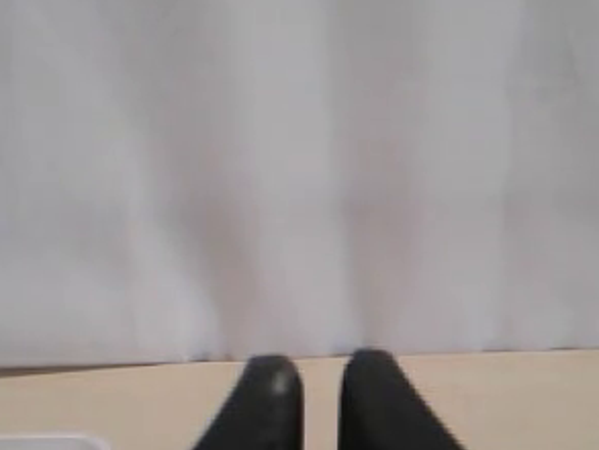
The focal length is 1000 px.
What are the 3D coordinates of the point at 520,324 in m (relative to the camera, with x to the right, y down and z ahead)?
(0.158, 0.071, 0.725)

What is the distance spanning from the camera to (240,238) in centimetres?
68.7

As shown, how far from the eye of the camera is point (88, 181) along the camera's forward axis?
0.665 meters

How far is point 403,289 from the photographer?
0.709m

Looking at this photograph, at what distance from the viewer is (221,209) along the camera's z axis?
26.71 inches

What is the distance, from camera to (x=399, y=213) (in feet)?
2.259

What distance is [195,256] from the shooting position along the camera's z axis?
689 mm

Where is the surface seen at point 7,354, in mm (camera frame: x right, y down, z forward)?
(-203, 90, 702)

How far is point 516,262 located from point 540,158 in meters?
0.077

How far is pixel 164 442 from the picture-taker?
614mm

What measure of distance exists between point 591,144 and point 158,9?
0.301 meters

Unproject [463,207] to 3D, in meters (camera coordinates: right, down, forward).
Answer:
(0.112, -0.012, 0.690)

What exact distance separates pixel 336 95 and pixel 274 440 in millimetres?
574

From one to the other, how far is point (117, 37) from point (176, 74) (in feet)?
0.143

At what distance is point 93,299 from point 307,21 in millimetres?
240

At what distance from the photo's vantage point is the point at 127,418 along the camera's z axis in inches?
25.37

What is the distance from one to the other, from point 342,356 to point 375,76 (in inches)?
7.99

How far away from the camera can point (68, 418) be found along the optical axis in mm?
646
